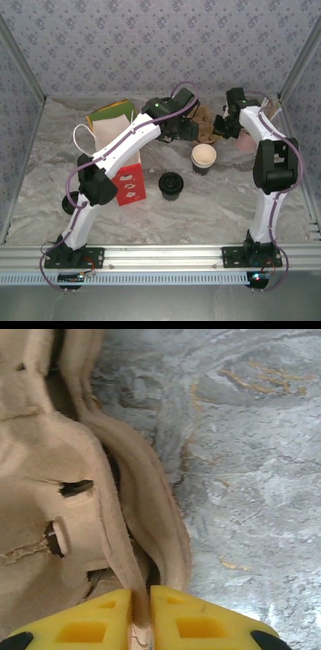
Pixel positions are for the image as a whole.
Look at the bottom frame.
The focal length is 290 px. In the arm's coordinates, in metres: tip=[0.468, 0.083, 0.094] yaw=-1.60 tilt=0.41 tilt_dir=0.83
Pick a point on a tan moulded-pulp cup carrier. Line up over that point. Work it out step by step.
Tan moulded-pulp cup carrier: pixel (27, 469)
Where the gripper would land: (143, 598)
Gap right in the image ≈ -0.059 m
Gap up in the image ≈ 0.040 m
Image right, in the arm's axes = (cos(yaw), sin(yaw)) = (cos(-1.60), sin(-1.60)) = (-0.029, -1.000)
Image up, in the arm's axes = (-sin(yaw), cos(yaw)) = (1.000, -0.029)
Move = gap right × image right + gap up × image up = -0.059 × (-0.029, -1.000) + 0.040 × (1.000, -0.029) = (0.042, 0.058) m
Goal = tip + move = (0.468, 0.083) + (0.042, 0.058) = (0.510, 0.141) m
Length of the move = √(0.042² + 0.058²) = 0.072 m
Lined up before the move (within 0.02 m)? 0.072 ≥ 0.02, so no
